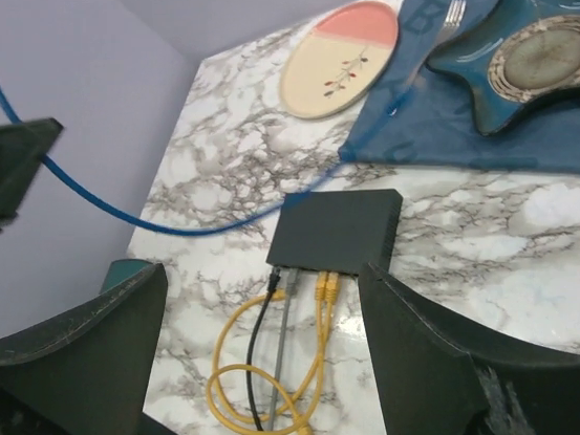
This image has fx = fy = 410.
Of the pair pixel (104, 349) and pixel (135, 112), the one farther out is pixel (135, 112).
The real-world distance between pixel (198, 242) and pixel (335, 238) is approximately 283 mm.
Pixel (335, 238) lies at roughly 477 mm from the camera.
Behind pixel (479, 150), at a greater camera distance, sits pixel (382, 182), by 77 mm.
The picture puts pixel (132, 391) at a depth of 113 mm.
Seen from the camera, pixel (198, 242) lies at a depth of 674 mm.
